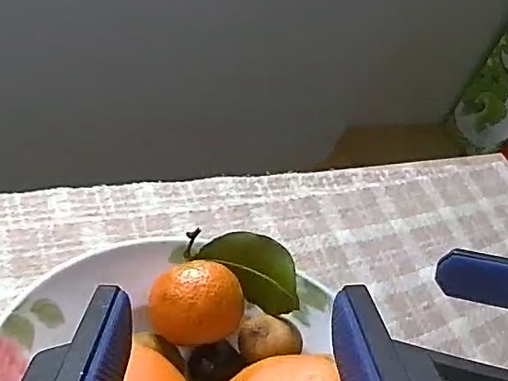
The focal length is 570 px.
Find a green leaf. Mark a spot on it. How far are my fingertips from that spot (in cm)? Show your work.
Where the fingertips would meet: pixel (231, 302), depth: about 13.1 cm
Green leaf: pixel (260, 263), depth: about 22.8 cm
Ahead = object depth - fingertip depth = 22.8 - 13.1 = 9.7 cm
Right of the fingertips: about 1.2 cm
Down from the fingertips: about 1.0 cm
Straight-line distance = sqrt(ahead^2 + right^2 + down^2) = sqrt(9.7^2 + 1.2^2 + 1.0^2) = 9.8 cm
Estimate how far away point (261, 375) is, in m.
0.178
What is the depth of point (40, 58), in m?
0.545
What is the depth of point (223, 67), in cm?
65.6
